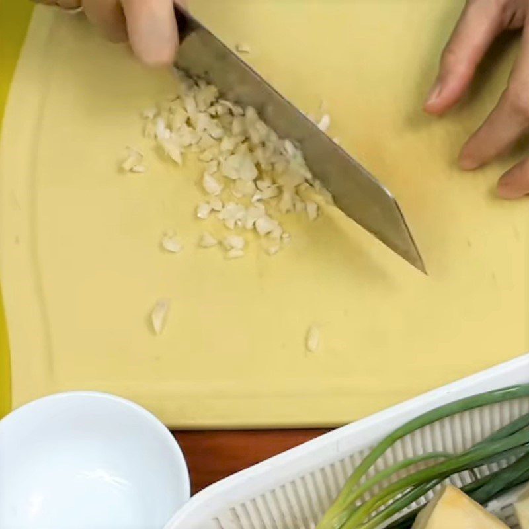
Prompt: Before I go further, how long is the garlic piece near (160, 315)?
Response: 1.7 centimetres

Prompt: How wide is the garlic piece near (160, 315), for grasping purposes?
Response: 0.8 centimetres

